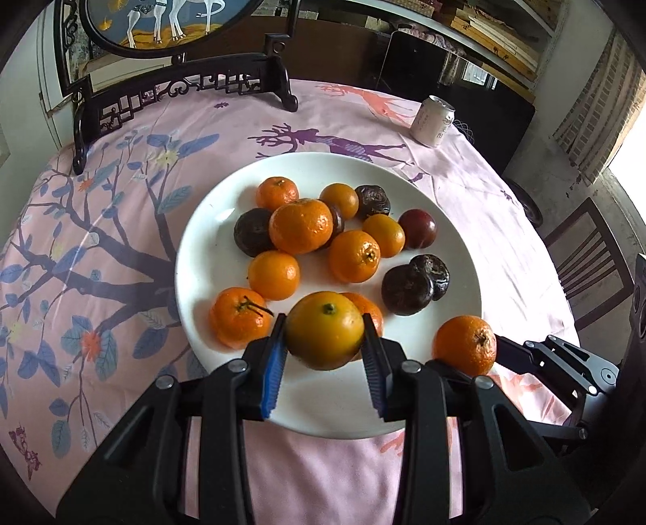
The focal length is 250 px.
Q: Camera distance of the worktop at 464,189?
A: Somewhere near 13.0 inches.
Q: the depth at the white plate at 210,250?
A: The camera is 7.1 inches from the white plate at 210,250.
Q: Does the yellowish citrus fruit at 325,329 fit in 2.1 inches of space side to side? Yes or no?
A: Yes
